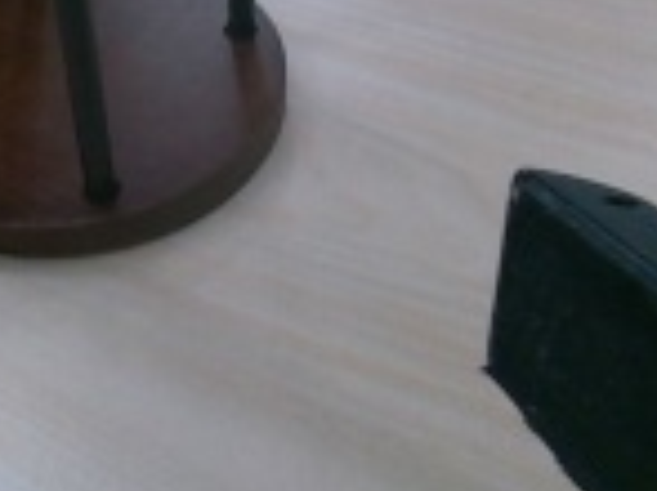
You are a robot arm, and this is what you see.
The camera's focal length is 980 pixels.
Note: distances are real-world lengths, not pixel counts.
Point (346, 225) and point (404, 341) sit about 1.3in from each other.
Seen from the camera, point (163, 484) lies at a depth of 6.7in.
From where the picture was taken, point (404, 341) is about 7.7in away.
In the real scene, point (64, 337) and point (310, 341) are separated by 1.9in, point to point.
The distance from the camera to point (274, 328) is 7.7in.
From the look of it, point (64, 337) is 7.5in from the camera.
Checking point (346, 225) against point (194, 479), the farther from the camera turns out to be point (346, 225).
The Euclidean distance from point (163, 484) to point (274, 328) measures 1.6in.
